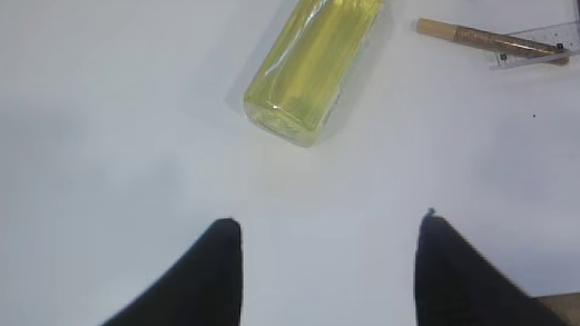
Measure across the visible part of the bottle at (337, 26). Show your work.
Real size ≈ 5.8 cm
Opposite edges: (295, 6), (364, 39)
Size in pixels = √((364 - 295)² + (39 - 6)²) = 76 px
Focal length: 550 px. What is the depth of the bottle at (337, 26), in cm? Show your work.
Depth = focal length × real size / size in pixels = 550 × 5.8 / 76 = 42.0 cm
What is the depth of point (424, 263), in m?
0.110
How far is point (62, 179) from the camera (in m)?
0.417
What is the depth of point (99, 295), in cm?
39.1
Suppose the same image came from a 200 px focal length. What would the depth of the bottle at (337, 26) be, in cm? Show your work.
Depth = focal length × real size / size in pixels = 200 × 5.8 / 76 = 15.3 cm
